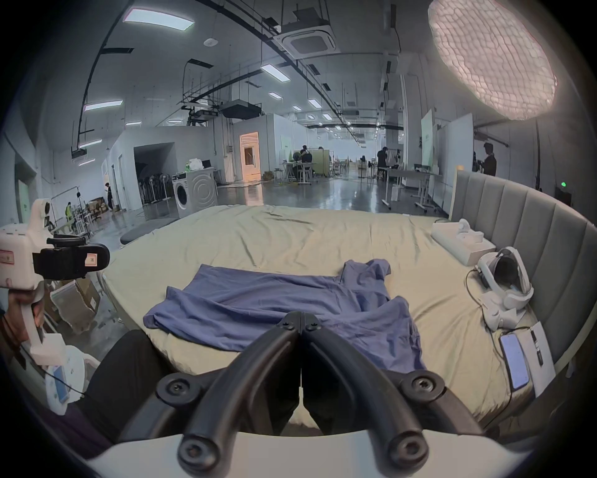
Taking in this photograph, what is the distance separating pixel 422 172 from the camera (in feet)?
8.638

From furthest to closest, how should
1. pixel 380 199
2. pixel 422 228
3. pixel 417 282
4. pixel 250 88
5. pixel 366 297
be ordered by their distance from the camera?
pixel 250 88
pixel 380 199
pixel 422 228
pixel 417 282
pixel 366 297

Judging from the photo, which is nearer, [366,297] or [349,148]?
[366,297]

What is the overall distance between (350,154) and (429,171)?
4367mm

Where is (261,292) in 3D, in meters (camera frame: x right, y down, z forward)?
(-0.097, 0.141, 0.446)

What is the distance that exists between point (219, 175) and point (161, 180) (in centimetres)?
257.4

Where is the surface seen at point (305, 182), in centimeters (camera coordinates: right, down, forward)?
(23.0, -193.4, 584.8)

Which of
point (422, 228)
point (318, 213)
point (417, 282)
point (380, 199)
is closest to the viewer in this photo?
point (417, 282)

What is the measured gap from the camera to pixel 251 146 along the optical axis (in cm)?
680.8

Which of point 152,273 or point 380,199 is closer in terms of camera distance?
point 152,273

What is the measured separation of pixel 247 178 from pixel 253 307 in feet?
24.777

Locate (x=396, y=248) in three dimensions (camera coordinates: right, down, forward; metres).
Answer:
(0.393, 0.036, 0.640)

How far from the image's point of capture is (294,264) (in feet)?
1.897

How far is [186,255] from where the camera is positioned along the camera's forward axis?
658mm

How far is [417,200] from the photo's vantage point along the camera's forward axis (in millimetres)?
3550

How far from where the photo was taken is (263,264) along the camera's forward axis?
1.903 ft

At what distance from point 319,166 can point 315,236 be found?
660.7 cm

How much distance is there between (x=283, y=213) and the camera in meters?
1.118

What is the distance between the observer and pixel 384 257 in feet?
1.924

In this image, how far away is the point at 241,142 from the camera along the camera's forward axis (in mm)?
6625

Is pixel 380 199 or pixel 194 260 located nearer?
pixel 194 260

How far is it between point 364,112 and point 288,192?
5.150 metres

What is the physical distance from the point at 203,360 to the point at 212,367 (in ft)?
0.085
